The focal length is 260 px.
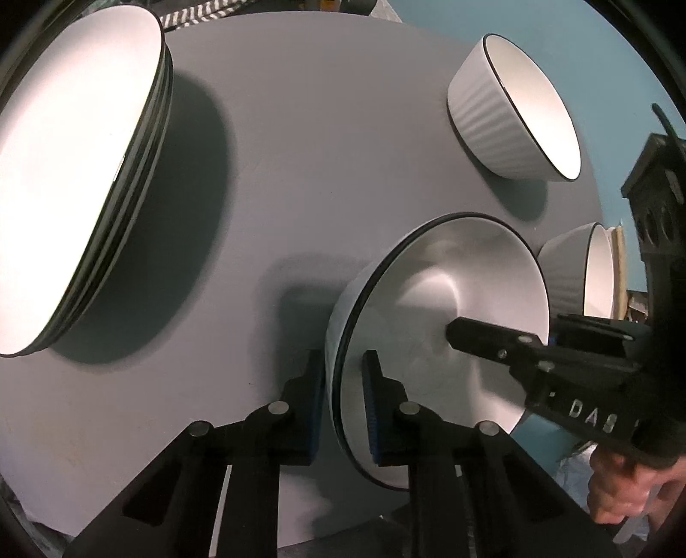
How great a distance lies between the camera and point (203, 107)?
4.04 inches

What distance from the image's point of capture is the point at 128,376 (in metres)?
0.101

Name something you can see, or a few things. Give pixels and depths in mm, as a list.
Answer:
- round grey table (300, 172): 123 mm

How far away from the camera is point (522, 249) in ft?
0.337

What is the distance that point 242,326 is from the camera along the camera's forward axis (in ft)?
0.395

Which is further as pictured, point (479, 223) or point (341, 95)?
point (341, 95)

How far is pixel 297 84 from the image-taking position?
11.7 cm

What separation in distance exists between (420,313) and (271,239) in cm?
8.6

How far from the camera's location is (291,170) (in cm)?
12.2

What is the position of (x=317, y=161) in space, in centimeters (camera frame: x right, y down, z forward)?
(-1.3, -6.7, 12.5)

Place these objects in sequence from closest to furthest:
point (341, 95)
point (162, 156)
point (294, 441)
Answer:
point (294, 441) < point (162, 156) < point (341, 95)

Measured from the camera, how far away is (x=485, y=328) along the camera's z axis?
115 mm

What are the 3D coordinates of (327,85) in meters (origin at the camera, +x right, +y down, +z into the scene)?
(-0.008, -0.121, 0.122)

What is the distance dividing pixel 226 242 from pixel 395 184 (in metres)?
0.096

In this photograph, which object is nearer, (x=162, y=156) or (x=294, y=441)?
(x=294, y=441)

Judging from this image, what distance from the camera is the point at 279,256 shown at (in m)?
0.124

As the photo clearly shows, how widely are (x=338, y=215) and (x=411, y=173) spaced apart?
0.182ft

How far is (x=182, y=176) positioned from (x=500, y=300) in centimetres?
17.6
